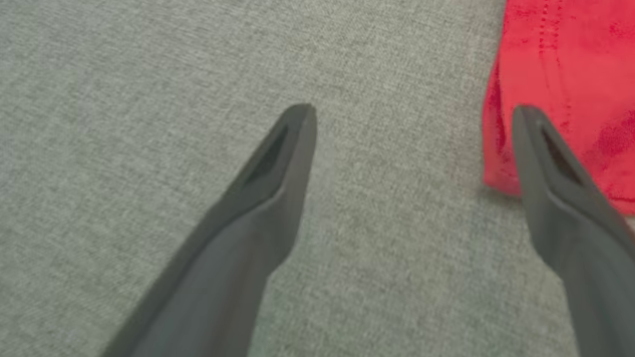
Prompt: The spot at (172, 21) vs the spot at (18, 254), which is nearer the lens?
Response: spot at (18, 254)

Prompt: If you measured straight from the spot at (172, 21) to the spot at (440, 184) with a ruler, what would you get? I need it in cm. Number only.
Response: 10.6

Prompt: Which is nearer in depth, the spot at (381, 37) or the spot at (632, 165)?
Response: spot at (632, 165)

